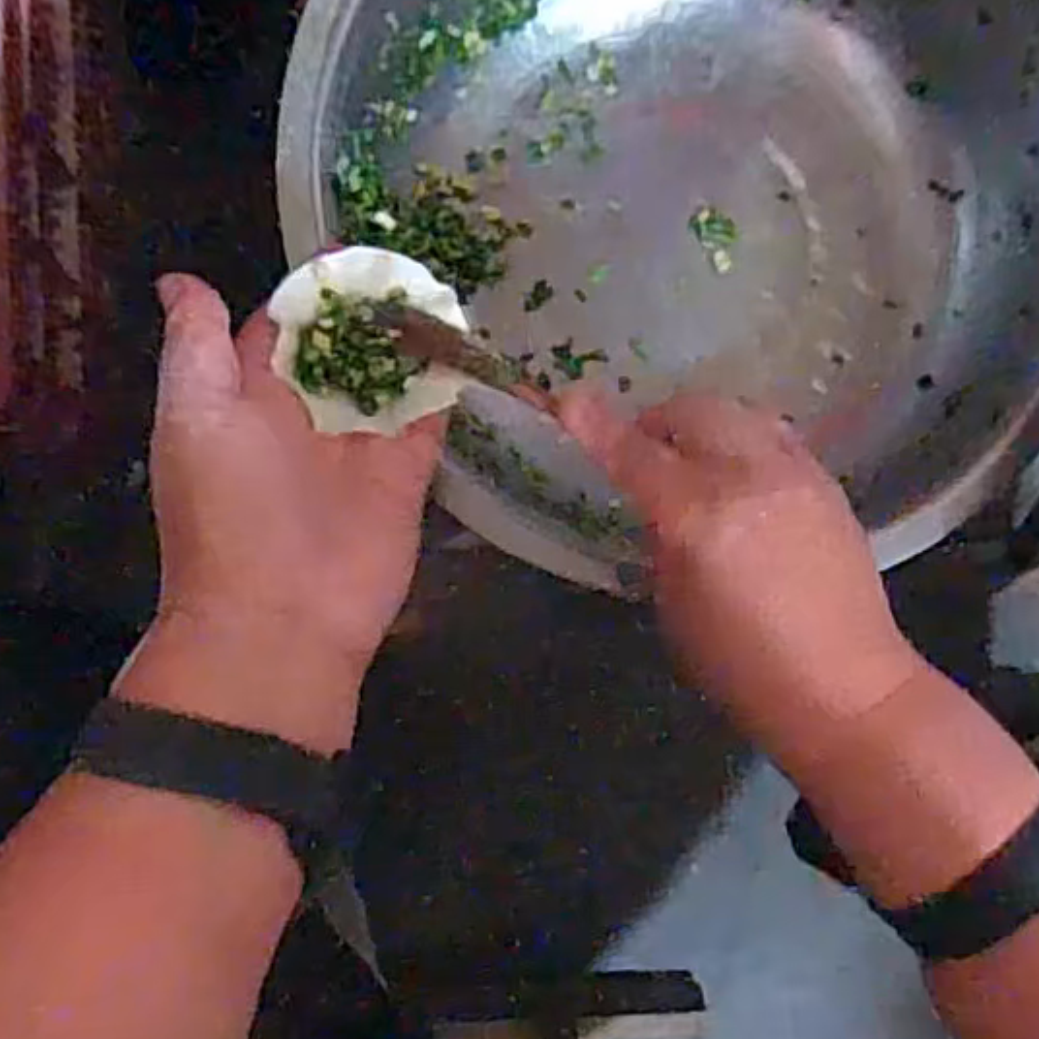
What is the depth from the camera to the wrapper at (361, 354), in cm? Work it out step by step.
Opposite edges: (275, 329), (470, 329)
Real size across the view: about 7.0 cm
Size in the image = 470 - 275 = 195 px
Focal length: about 1080 px
Distance from the camera = focal length * real size / size in the image = 1080 * 7.0 / 195 = 38.8 cm
